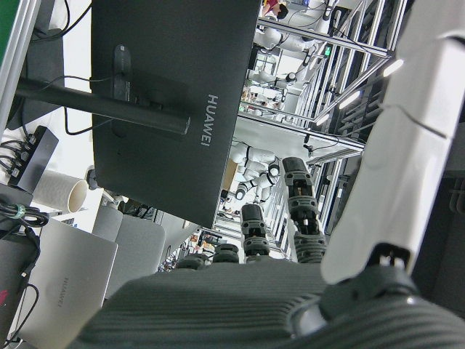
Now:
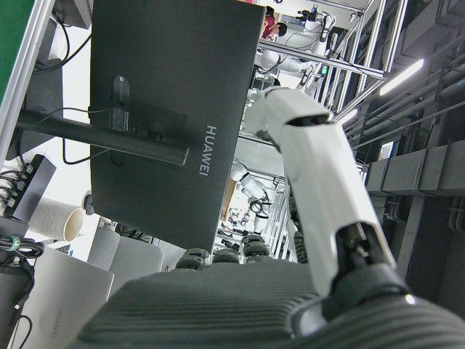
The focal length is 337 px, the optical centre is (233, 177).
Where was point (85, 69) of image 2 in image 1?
[86, 39]
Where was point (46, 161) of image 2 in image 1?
[48, 132]
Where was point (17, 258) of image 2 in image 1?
[23, 227]
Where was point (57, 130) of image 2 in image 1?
[58, 99]
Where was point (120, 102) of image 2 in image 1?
[122, 72]
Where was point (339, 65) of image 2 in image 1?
[343, 43]
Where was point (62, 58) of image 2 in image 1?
[62, 28]
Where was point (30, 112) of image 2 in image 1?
[31, 81]
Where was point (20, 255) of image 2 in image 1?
[26, 224]
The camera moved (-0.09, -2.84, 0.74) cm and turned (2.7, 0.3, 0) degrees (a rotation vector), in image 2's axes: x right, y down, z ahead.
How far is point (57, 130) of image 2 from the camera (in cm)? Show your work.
Same point in image 1: (58, 99)
Lens distortion: small
Corrected for the turn = (58, 99) rotated by (-2.7, -0.3, 0) degrees = (57, 115)
Disparity in y = 115 - 130 = -15 px
Pixels from centre = 115 - 177 = -62 px
Depth = (focal length * move down - pixels from centre * move ahead) / disparity = (337 * (-2.84) - (-62) * 0.74) / (-15) = (-957.08 - (-45.88)) / (-15) = -911.2 / (-15) = 60.7 cm
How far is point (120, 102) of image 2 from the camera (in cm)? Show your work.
Same point in image 1: (122, 72)
Lens distortion: small
Corrected for the turn = (122, 72) rotated by (-2.7, -0.3, 0) degrees = (122, 89)
Disparity in y = 89 - 102 = -13 px
Pixels from centre = 89 - 177 = -88 px
Depth = (focal length * move down - pixels from centre * move ahead) / disparity = (337 * (-2.84) - (-88) * 0.74) / (-13) = (-957.08 - (-65.12)) / (-13) = -891.96 / (-13) = 68.6 cm
